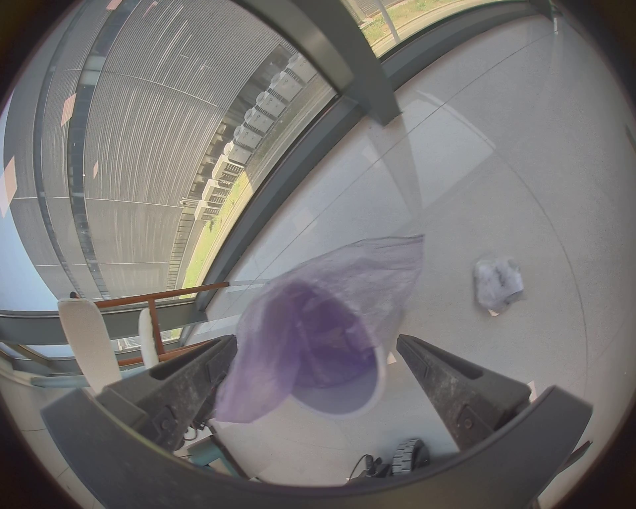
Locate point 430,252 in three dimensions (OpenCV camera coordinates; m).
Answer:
(0.240, -0.007, 0.328)

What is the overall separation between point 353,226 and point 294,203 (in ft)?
0.74

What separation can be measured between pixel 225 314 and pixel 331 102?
106.5 cm

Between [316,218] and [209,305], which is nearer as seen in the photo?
[316,218]

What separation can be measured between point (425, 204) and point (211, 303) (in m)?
1.21

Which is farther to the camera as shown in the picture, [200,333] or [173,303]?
[200,333]

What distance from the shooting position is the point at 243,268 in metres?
0.73

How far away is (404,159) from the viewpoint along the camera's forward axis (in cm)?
34.9

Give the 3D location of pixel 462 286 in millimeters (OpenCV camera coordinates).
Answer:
(298, 64, 287)

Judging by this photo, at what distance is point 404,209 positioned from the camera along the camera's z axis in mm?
357

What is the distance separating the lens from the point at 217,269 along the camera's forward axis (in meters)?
0.79

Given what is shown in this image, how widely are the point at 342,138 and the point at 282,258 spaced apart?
0.43 metres

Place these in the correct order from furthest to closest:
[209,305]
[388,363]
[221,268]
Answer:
1. [209,305]
2. [221,268]
3. [388,363]

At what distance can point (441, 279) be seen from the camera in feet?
1.03

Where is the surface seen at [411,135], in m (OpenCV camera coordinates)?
(0.227, -0.289, 0.333)

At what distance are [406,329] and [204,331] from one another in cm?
140.5

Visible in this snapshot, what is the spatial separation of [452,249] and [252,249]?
0.67 metres

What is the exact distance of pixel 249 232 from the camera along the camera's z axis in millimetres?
634

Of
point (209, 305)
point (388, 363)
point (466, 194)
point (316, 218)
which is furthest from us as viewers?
point (209, 305)

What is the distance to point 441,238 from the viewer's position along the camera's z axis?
1.030ft

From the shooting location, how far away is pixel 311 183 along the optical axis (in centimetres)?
50.8

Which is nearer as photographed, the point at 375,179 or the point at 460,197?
the point at 460,197

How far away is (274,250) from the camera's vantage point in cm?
60.7
